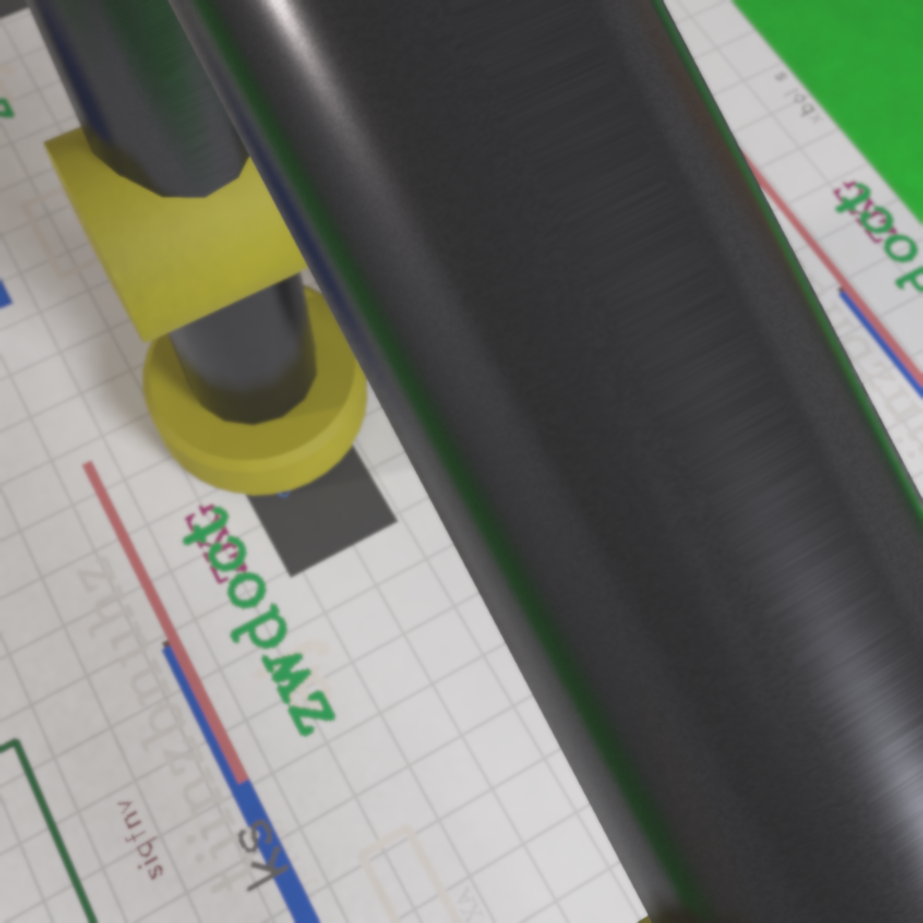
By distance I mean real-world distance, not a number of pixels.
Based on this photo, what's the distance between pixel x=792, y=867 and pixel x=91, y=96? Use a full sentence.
The estimated distance from pixel x=91, y=96 to pixel x=792, y=867 is 327 mm.
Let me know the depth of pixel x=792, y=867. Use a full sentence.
From the lens, pixel x=792, y=867 is about 148 mm away.
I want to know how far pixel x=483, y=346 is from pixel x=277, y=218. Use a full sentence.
distance from pixel x=483, y=346 to pixel x=277, y=218 is roughly 300 mm
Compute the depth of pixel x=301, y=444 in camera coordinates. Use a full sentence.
The range from the camera to pixel x=301, y=444 is 563 mm.
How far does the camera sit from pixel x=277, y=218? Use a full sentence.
Measured from the camera, pixel x=277, y=218 is 433 mm away.
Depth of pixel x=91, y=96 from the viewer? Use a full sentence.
From the viewpoint of this photo, pixel x=91, y=96 is 388 mm away.
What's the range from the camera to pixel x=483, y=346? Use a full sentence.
The z-distance from the camera to pixel x=483, y=346 is 149 mm.
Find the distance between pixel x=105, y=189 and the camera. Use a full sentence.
From the viewpoint of this photo, pixel x=105, y=189 is 414 mm away.
